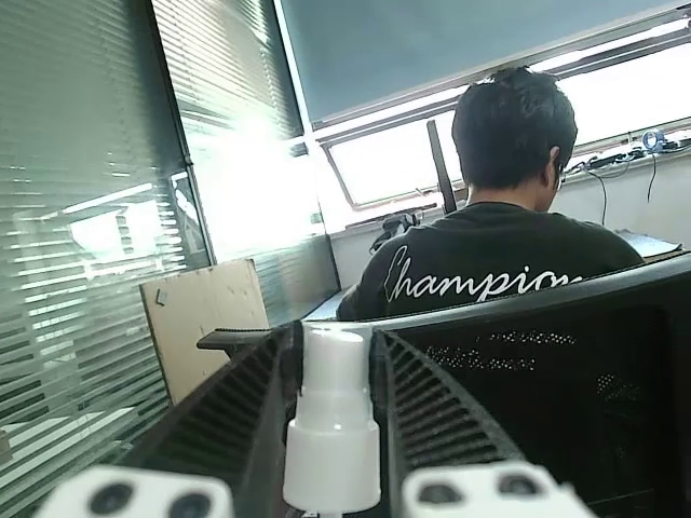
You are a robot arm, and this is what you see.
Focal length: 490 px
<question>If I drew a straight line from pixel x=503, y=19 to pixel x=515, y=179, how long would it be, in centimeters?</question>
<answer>A string stretched from pixel x=503, y=19 to pixel x=515, y=179 would measure 150.9 cm.</answer>
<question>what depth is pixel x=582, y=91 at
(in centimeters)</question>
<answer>Relative to the camera, pixel x=582, y=91 sits at a depth of 203.5 cm.</answer>
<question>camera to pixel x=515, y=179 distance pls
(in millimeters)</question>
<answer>The z-distance from the camera to pixel x=515, y=179 is 712 mm.</answer>
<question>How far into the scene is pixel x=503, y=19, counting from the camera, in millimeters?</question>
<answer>Along the camera's viewing axis, pixel x=503, y=19 is 1924 mm out.</answer>
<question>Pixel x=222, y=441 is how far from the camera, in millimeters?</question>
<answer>The camera sees pixel x=222, y=441 at a depth of 90 mm.</answer>
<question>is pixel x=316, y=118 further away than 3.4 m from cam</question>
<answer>No.</answer>
